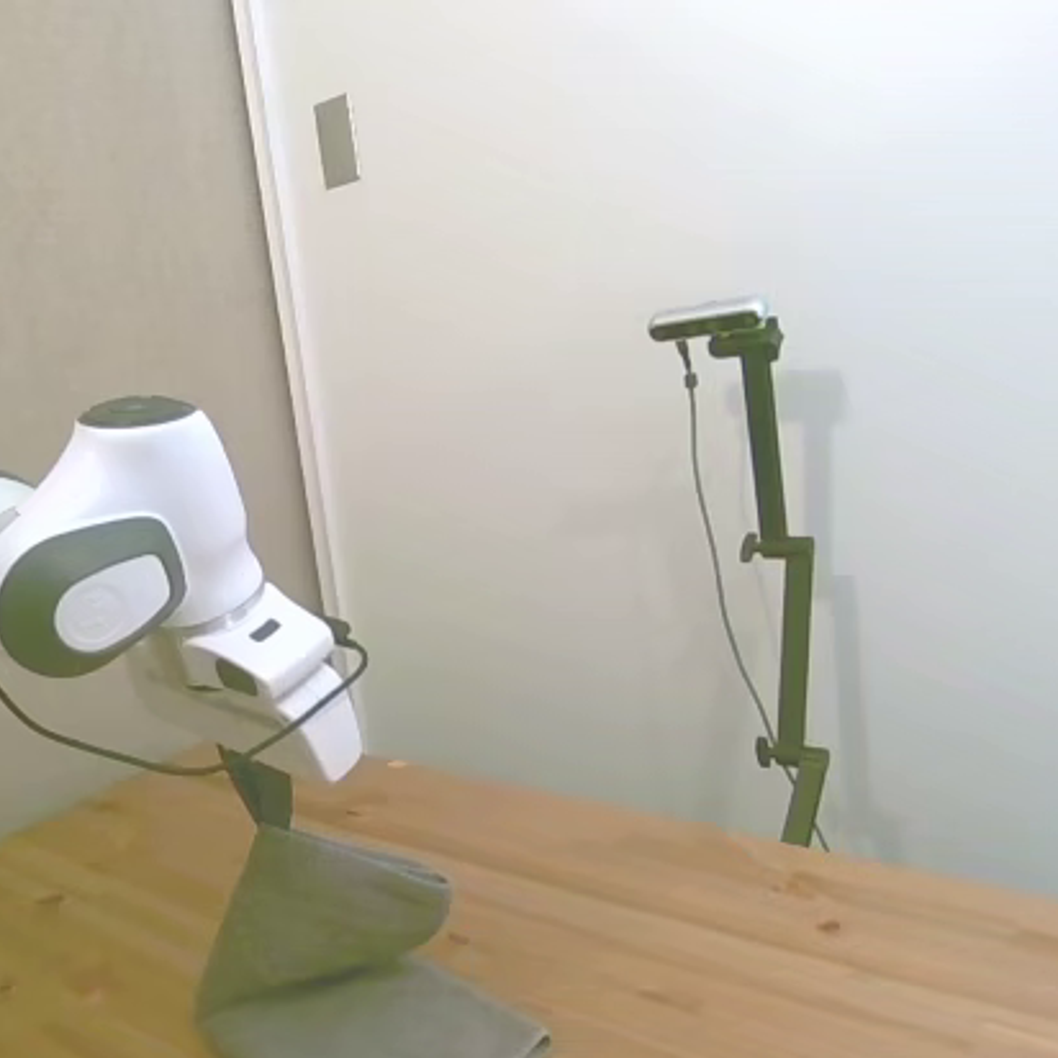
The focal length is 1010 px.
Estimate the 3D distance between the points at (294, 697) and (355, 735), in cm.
5.8
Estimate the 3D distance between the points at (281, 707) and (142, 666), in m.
0.16
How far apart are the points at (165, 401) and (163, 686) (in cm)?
22.8
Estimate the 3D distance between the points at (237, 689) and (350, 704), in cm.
7.4
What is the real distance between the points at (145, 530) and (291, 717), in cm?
14.9
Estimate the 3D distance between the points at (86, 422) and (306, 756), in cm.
24.7
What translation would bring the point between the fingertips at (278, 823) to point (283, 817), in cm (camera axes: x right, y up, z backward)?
0.5, 0.6, 1.1
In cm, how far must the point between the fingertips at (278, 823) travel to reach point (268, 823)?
1.7
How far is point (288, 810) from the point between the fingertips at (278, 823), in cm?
1.7
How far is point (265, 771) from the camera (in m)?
0.72
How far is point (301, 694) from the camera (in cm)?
63.0
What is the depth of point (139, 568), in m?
0.56
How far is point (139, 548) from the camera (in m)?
0.56
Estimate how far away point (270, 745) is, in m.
0.68
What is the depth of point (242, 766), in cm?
73.6
